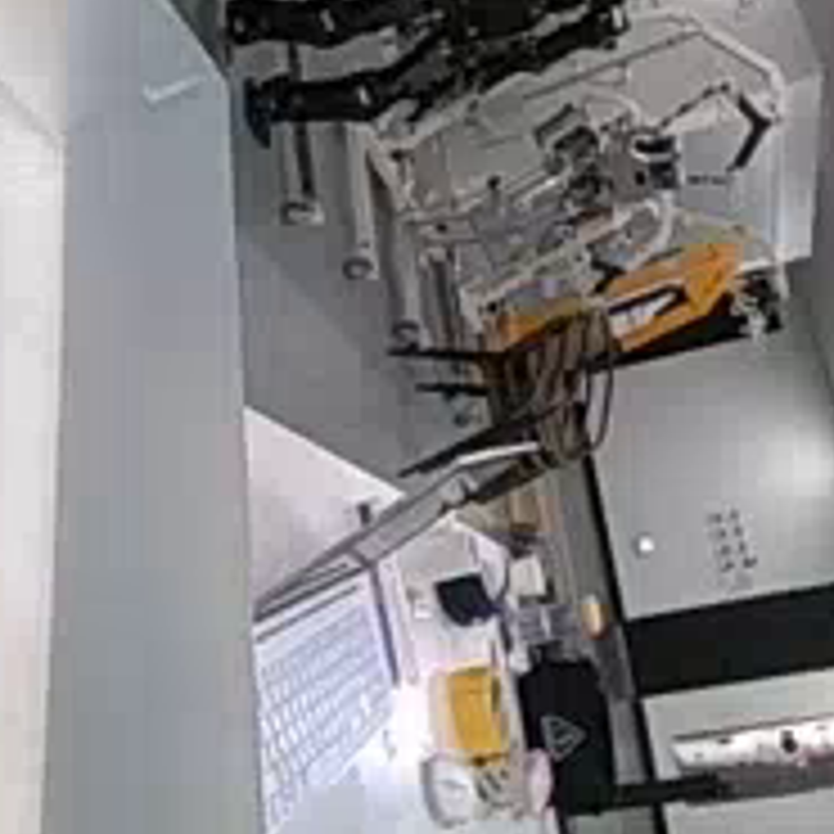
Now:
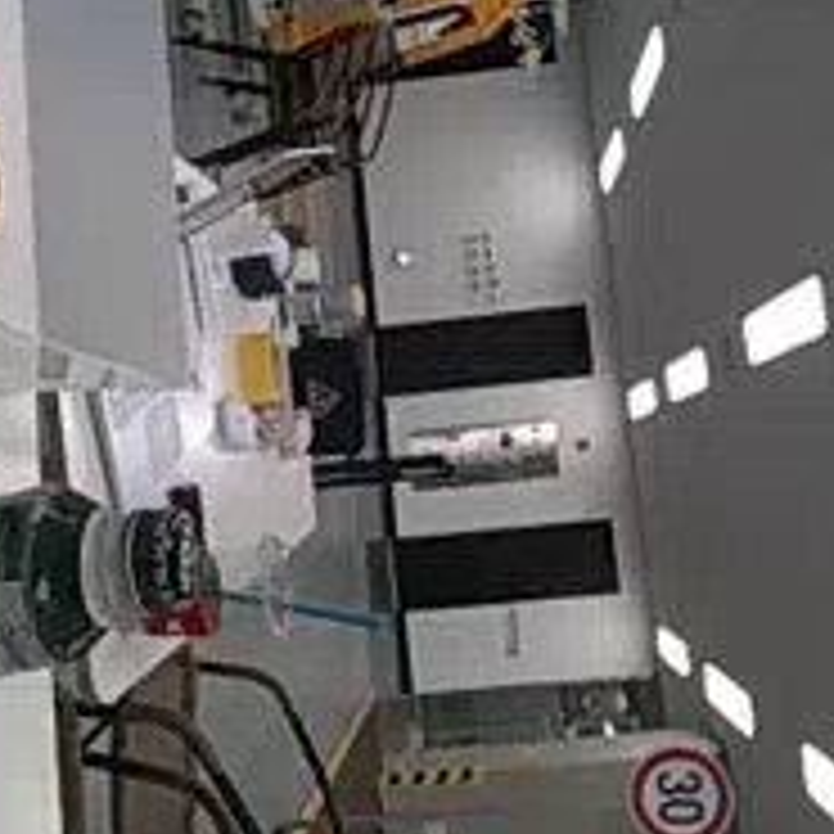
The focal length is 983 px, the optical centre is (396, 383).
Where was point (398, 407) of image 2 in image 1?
[660, 710]
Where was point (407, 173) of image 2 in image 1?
[639, 455]
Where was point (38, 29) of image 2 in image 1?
[90, 339]
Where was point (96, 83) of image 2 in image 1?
[156, 400]
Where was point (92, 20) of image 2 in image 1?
[153, 318]
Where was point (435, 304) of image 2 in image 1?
[686, 590]
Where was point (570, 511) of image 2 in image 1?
out of view
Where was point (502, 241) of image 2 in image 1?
[752, 516]
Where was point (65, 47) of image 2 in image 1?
[120, 358]
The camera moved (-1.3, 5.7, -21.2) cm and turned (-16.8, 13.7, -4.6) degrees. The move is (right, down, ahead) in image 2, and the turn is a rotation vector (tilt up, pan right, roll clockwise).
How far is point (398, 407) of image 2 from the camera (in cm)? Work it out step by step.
Match in image 1: (660, 710)
Lens distortion: small
Without the rotation = (660, 710) rotated by (16.8, -13.7, 4.6) degrees = (397, 414)
Parallax in y = 414 − 407 = 7 px, too small to triangulate
Depth ≈ 831.1 cm
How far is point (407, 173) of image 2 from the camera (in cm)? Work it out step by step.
Match in image 1: (639, 455)
Lens distortion: small
Without the rotation = (639, 455) rotated by (16.8, -13.7, 4.6) degrees = (405, 174)
Parallax in x = 405 − 407 = -2 px, too small to triangulate
Depth ≈ 850.7 cm
